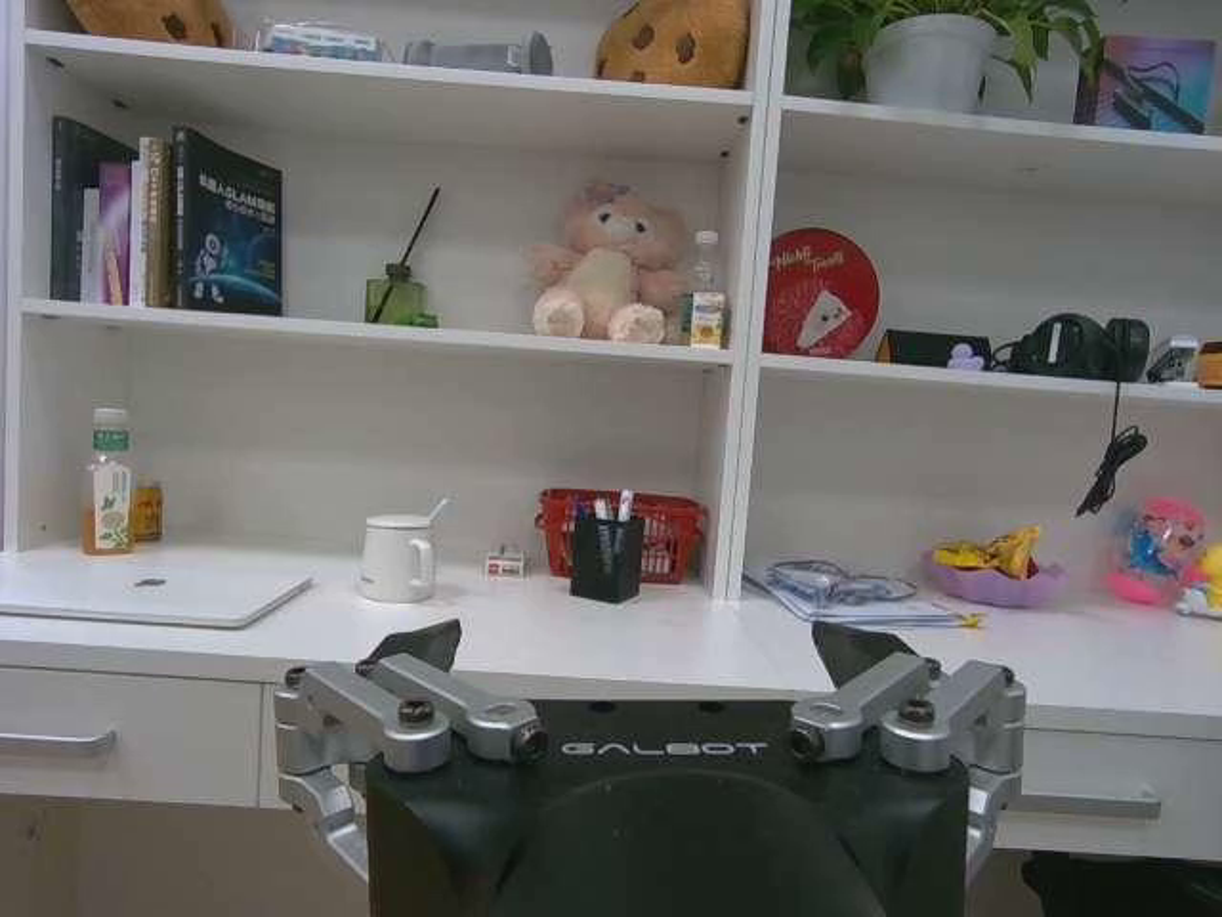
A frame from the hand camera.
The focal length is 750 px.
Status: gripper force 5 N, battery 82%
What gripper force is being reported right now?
5 N

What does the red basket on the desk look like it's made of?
It looks like it's made of plastic.

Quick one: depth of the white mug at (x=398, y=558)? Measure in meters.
0.904

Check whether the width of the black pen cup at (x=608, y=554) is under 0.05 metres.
no

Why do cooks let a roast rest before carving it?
Resting helps the meat hold on to its juices, so less runs out when it's cut.

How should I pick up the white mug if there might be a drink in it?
By the handle, keeping it upright.

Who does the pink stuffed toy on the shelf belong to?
I can't tell from the photo who owns it.

